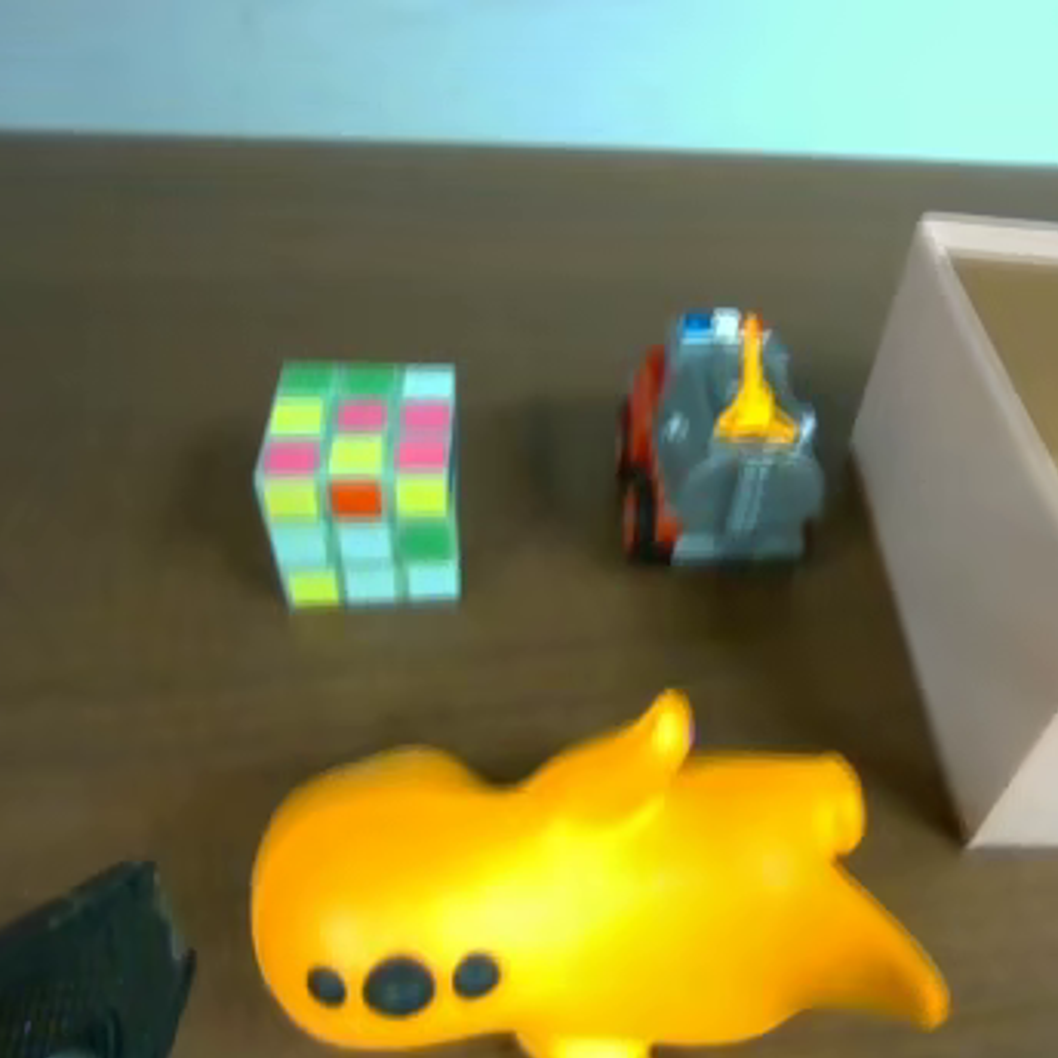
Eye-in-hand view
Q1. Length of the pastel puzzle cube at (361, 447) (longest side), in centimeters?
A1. approx. 7.6 centimeters

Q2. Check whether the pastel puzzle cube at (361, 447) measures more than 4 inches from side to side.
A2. nope

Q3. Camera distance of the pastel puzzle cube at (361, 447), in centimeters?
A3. approx. 28.5 centimeters

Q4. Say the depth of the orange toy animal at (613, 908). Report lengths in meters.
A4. approx. 0.201 meters

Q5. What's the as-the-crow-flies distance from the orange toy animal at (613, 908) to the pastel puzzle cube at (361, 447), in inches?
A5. approx. 6.0 inches

